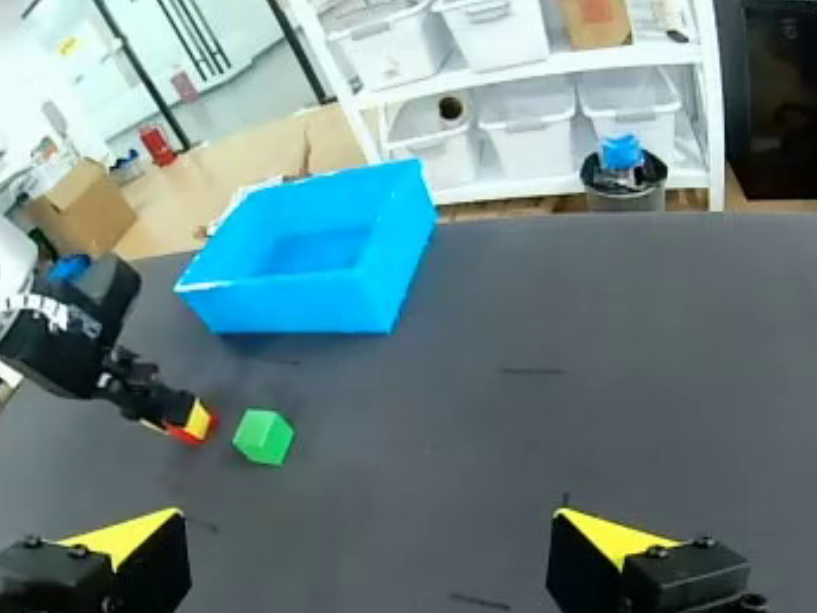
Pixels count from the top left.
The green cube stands 1 in high.
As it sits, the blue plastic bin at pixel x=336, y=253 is 3 in tall.
